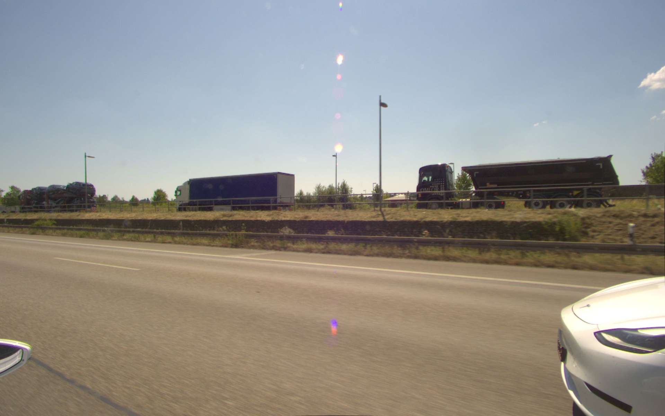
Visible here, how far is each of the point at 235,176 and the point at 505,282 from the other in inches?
1245

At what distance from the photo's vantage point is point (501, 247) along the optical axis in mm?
11724

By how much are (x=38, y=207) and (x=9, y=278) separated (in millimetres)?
55307

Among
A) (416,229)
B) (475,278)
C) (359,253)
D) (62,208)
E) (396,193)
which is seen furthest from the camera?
(62,208)

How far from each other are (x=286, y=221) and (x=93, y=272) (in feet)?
37.7

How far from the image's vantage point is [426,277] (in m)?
9.02

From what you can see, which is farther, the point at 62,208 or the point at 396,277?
the point at 62,208

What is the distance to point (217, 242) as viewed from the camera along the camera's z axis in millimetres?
19290

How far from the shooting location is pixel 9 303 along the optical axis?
606 centimetres

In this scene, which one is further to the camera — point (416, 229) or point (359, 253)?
point (416, 229)

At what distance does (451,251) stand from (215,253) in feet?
32.6

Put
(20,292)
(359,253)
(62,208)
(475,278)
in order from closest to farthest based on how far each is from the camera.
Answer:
(20,292) → (475,278) → (359,253) → (62,208)

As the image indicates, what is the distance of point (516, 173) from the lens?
21490 mm

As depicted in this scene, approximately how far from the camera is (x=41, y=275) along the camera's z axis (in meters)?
9.11

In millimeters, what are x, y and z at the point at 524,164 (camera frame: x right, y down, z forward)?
(11923, -2992, 21144)

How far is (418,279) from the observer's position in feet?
28.9

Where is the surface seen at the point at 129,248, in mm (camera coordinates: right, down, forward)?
(-10399, 1678, 17358)

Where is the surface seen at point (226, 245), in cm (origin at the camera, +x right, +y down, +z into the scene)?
(-573, 164, 1837)

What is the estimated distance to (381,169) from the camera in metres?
19.5

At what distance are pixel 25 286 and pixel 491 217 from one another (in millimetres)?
15868

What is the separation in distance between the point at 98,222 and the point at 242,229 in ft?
63.6

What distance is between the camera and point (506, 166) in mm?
21675

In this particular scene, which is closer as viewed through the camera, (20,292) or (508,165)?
(20,292)
